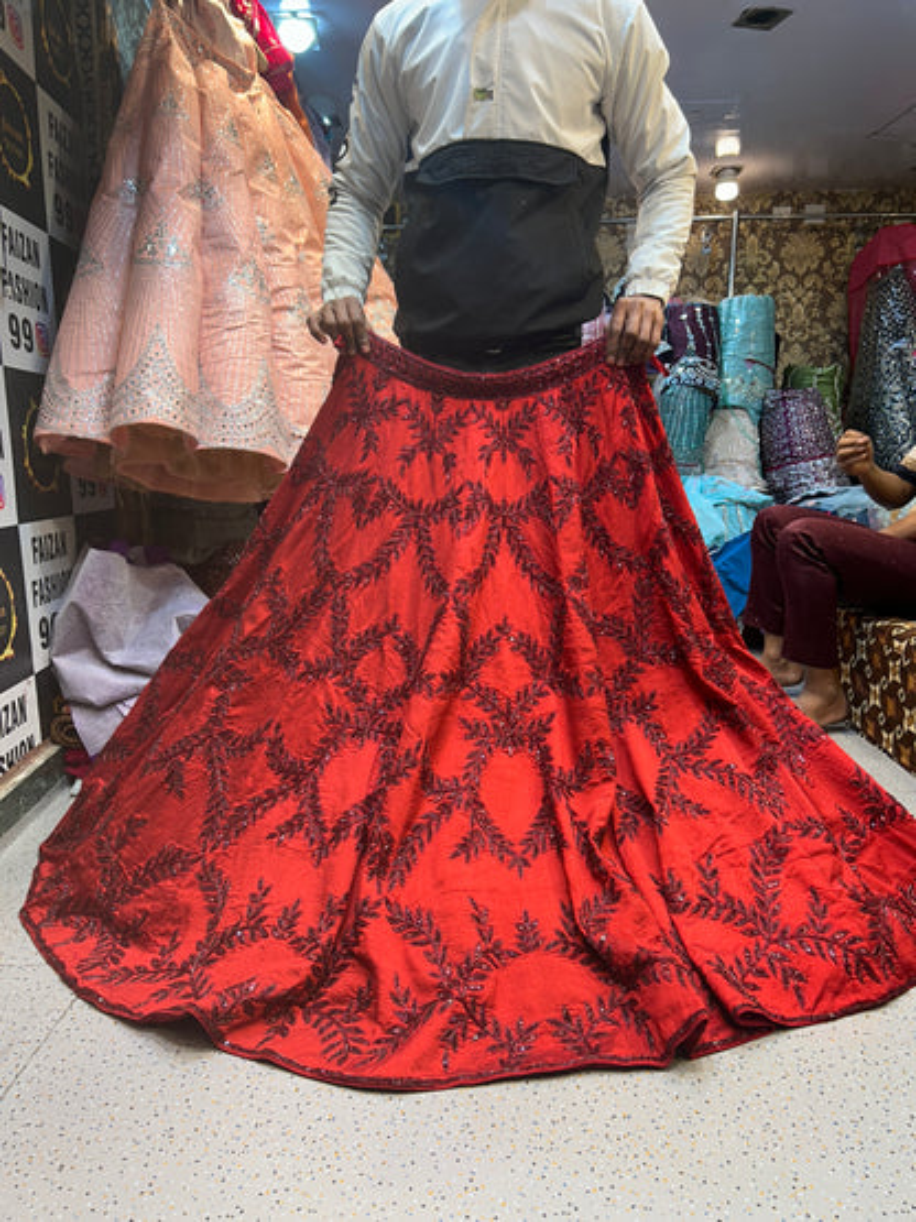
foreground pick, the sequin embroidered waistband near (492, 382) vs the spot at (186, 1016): spot at (186, 1016)
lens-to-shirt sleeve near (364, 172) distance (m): 2.03
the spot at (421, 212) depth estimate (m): 1.93
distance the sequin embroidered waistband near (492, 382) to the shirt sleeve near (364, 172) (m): 0.49
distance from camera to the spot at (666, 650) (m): 1.80
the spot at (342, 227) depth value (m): 2.02
